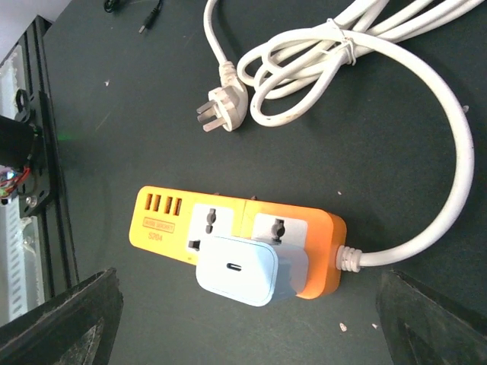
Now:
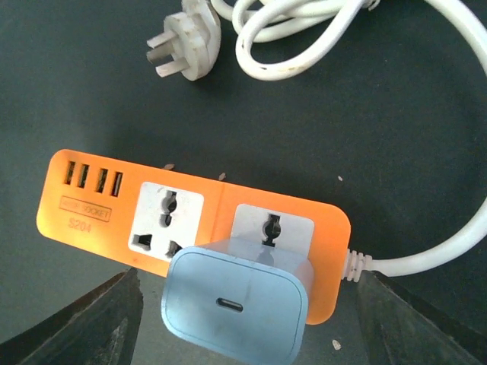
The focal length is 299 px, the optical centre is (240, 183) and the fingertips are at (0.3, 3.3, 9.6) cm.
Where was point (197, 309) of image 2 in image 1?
[216, 271]
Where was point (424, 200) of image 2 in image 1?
[406, 204]
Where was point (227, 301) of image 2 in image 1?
[233, 265]
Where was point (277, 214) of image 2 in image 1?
[282, 218]
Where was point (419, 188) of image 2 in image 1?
[402, 195]
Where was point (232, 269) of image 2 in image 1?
[236, 244]
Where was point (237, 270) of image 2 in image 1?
[238, 245]
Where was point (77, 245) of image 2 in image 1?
[154, 250]
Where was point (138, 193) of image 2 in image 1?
[191, 212]
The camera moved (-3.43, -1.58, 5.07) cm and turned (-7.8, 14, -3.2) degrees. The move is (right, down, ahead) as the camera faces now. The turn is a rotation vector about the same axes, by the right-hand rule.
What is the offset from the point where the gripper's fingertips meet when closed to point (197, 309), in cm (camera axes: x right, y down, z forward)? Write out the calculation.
Match in image 1: (216, 271)
Lens distortion: small
Without the rotation = (216, 271) rotated by (7.8, -14, 3.2) degrees = (137, 228)
Parallax in y = 228 - 309 = -81 px
Pixels from centre = 228 - 183 = 45 px
Depth = (focal length × move down - pixels from centre × move ahead) / parallax = (299 × (-1.58) - 45 × 5.07) / (-81) = (-472.42 - 228.15) / (-81) = -700.57 / (-81) = 8.6 cm
Right of the camera = (x - centre x) × depth / focal length = (197 - 240) × 8.6 / 299 = -1.2 cm
Down from the camera = (y - centre y) × depth / focal length = (309 - 183) × 8.6 / 299 = 3.6 cm
Offset = (right, down, depth) - fingertips = (-1.2, 3.6, 8.6) - (0.3, 3.3, 9.6) = (-1.5, 0.3, -1.0) cm
Between the fingers? yes
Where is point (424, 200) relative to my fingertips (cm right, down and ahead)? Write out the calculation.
Match in image 1: (406, 204)
Lens distortion: small
Without the rotation = (406, 204) rotated by (7.8, -14, 3.2) degrees = (320, 169)
Parallax in x = 320 - 424 = -104 px
Pixels from centre = 320 - 240 = 80 px
Depth = (focal length × move right - pixels from centre × move ahead) / parallax = (299 × (-3.43) - 80 × 5.07) / (-104) = (-1025.57 - 405.6) / (-104) = -1431.17 / (-104) = 13.8 cm
Right of the camera = (x - centre x) × depth / focal length = (424 - 240) × 13.8 / 299 = 8.5 cm
Down from the camera = (y - centre y) × depth / focal length = (200 - 183) × 13.8 / 299 = 0.8 cm
Offset = (right, down, depth) - fingertips = (8.5, 0.8, 13.8) - (0.3, 3.3, 9.6) = (8.2, -2.5, 4.2) cm
Between the fingers? no
